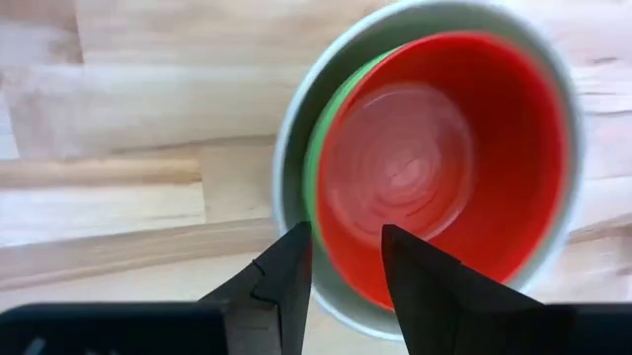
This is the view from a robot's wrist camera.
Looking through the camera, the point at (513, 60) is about 13.5 cm away.
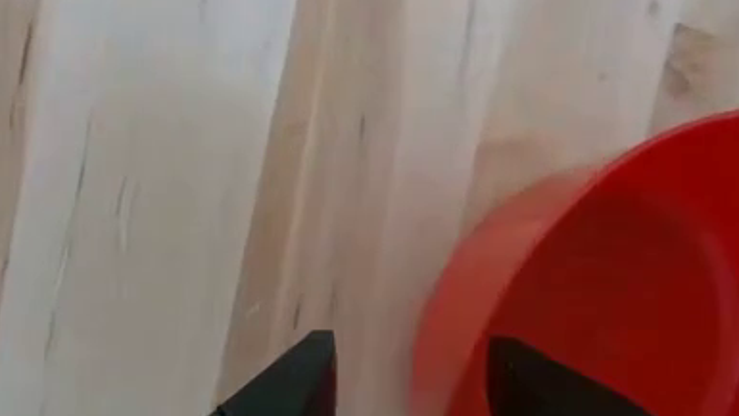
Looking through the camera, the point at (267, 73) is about 13.7 cm away.
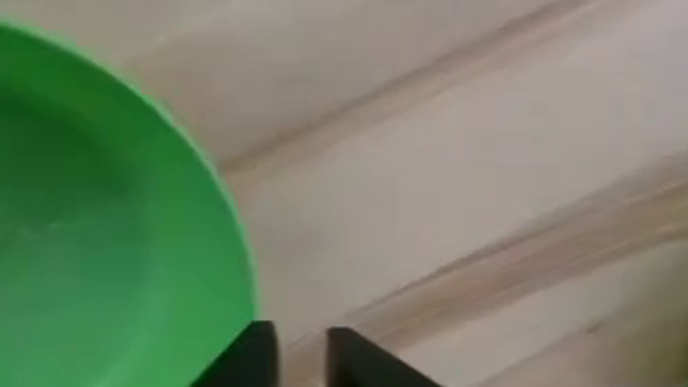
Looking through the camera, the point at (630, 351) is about 24.2 cm away.
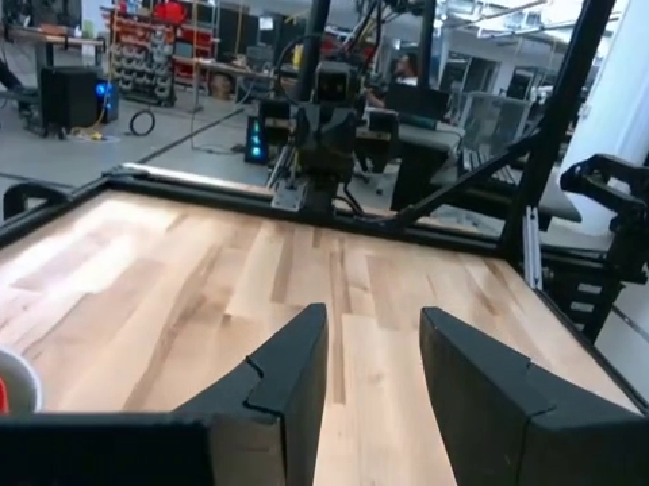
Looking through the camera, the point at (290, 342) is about 8.4 cm away.
